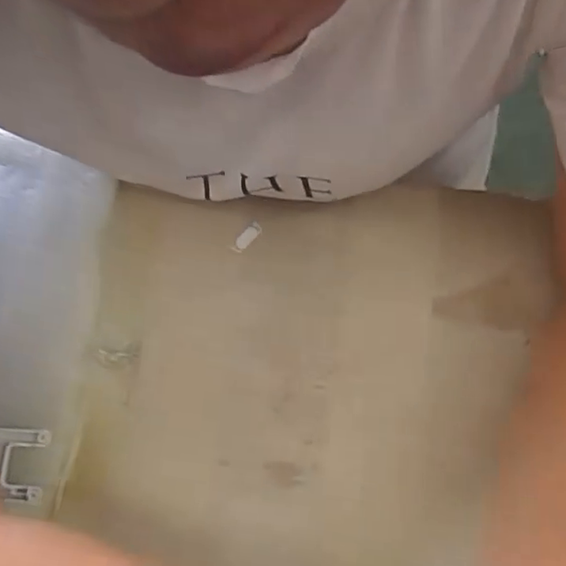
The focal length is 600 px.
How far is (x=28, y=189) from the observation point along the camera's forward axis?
0.391 m

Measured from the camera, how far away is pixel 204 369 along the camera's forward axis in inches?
14.31

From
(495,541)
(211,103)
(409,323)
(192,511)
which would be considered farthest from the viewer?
(409,323)

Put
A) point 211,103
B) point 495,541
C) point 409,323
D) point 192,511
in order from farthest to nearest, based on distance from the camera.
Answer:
point 409,323 > point 192,511 > point 211,103 > point 495,541

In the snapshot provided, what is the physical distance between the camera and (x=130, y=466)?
0.348 meters

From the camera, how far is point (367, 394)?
36.6 cm

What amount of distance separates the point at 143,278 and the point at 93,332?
0.044m

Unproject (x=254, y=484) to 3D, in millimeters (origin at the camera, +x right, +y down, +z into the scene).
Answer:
(-16, 116, 347)

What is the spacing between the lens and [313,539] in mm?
342

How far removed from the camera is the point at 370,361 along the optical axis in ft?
1.213

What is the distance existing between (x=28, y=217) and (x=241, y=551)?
243 mm

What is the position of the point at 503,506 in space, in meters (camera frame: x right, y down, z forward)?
(0.093, 0.094, 0.255)

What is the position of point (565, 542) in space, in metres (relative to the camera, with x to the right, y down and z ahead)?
(0.109, 0.100, 0.233)

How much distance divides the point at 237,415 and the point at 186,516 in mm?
62

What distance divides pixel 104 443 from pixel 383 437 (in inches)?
6.49

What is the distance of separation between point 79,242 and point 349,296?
0.173 meters

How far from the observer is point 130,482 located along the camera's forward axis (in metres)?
0.344

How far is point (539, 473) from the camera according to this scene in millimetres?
255

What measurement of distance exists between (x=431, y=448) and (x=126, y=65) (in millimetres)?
265

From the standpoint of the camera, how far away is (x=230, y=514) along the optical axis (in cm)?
33.9

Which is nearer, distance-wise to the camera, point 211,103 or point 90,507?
point 211,103

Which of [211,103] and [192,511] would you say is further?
[192,511]

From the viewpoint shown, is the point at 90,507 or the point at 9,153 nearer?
the point at 90,507
